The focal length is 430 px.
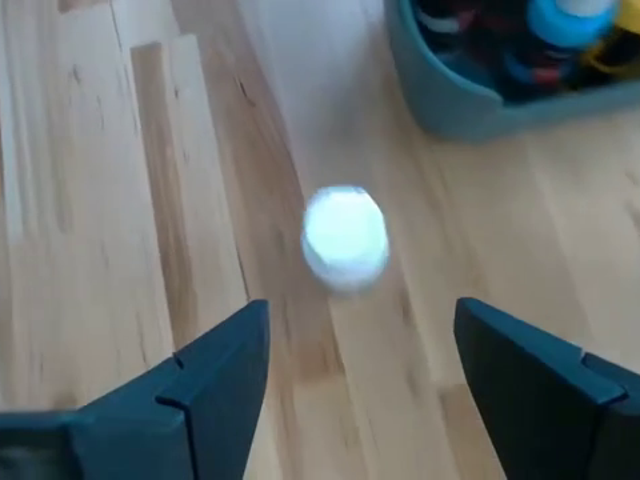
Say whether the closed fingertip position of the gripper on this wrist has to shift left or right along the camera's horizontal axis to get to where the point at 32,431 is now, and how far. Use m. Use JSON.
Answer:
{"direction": "left", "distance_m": 0.036}

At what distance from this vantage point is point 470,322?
96 millimetres

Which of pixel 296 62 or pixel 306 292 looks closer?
pixel 306 292

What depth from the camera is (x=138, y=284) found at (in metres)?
0.25

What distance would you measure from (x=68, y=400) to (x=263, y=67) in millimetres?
225

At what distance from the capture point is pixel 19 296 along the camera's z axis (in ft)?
0.82

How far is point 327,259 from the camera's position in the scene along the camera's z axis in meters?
0.14

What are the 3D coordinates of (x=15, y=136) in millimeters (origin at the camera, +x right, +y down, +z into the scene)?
(-191, -65, 274)

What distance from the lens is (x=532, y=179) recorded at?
249 millimetres

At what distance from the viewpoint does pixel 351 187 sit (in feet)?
0.83

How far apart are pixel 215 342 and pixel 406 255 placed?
17.7 cm

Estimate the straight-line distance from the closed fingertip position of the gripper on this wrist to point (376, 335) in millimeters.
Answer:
131

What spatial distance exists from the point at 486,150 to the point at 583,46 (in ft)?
0.24

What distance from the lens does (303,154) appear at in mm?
261

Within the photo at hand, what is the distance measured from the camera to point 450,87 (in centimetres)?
18.6

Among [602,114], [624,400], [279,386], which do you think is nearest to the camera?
[624,400]

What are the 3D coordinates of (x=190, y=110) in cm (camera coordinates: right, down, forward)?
(-8.1, -8.1, 27.2)

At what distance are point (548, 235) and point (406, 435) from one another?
0.444 ft

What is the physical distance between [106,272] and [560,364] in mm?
243

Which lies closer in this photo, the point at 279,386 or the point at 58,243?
the point at 279,386

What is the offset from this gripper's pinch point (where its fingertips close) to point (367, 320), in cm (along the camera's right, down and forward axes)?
(1.3, 2.6, 12.7)

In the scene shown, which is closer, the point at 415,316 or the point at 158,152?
the point at 415,316

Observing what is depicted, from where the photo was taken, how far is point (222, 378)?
70 millimetres

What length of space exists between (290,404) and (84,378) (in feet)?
0.37

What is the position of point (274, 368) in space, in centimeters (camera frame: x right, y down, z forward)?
(-2.4, 6.9, 23.3)

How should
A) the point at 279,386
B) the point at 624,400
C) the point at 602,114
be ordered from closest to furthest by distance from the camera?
the point at 624,400
the point at 279,386
the point at 602,114

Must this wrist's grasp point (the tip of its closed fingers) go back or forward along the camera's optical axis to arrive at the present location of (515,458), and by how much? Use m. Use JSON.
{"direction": "back", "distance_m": 0.030}
